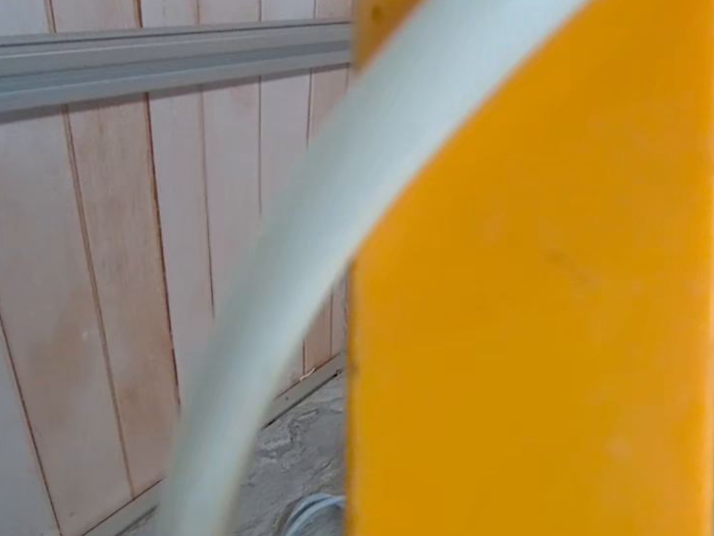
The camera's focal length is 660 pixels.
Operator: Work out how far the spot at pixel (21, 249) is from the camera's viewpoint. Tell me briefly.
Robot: Around 0.534 meters.
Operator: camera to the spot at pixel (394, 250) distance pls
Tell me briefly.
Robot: Approximately 0.055 meters.
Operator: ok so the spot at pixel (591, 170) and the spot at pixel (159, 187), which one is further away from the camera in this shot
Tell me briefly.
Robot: Looks like the spot at pixel (159, 187).
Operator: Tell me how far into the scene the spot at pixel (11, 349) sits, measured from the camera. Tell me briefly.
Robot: Approximately 0.545 meters.
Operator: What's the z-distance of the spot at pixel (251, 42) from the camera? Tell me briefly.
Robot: That's 0.599 meters.
